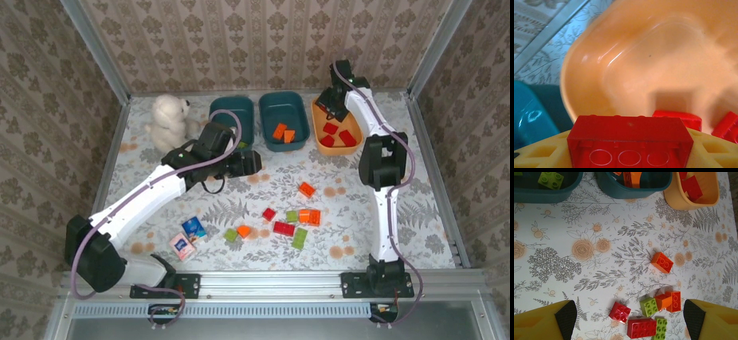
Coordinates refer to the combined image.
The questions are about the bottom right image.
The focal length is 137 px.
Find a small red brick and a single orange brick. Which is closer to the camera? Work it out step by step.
Small red brick: pixel (619, 312), depth ≈ 26.7 cm
Single orange brick: pixel (662, 262), depth ≈ 32.7 cm
Depths: 26.7 < 32.7
Closer to the camera: small red brick
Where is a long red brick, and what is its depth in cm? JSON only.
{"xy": [642, 327], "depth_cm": 28.3}
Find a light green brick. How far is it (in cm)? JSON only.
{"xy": [550, 179], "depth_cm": 22.4}
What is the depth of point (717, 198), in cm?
37.5
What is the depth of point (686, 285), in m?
0.385
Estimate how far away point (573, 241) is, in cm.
25.5
